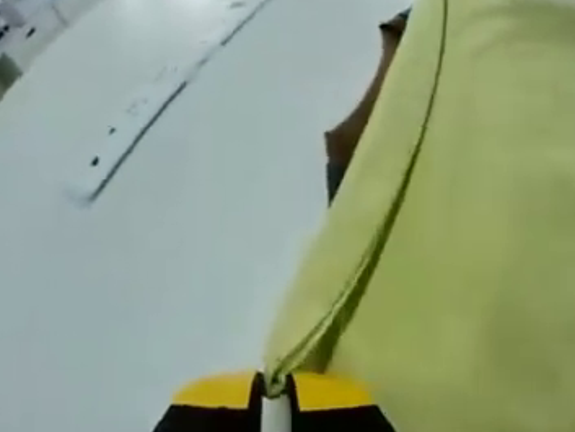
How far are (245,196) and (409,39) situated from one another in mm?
149

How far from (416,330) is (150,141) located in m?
0.223

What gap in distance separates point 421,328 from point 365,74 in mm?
169

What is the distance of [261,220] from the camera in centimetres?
18.3

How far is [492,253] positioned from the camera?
0.133 metres

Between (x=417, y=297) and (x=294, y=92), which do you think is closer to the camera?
(x=417, y=297)

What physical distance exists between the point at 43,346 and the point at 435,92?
0.996 ft

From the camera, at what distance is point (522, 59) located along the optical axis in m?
0.184

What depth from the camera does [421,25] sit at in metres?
0.206

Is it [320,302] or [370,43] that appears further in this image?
[370,43]

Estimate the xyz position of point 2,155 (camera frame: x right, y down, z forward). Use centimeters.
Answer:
(-39.4, -8.9, 35.5)

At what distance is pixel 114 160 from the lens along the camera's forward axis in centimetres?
24.5

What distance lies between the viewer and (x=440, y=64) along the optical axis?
198mm

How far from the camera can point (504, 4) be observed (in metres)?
0.221

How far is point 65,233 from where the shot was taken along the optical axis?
22.5 cm

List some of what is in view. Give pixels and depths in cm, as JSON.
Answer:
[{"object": "white desk", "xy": [108, 281], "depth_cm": 19.1}]

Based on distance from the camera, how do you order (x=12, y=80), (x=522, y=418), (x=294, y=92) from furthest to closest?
(x=12, y=80) > (x=294, y=92) > (x=522, y=418)

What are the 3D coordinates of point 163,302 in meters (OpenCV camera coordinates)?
(-0.066, 0.046, 0.174)
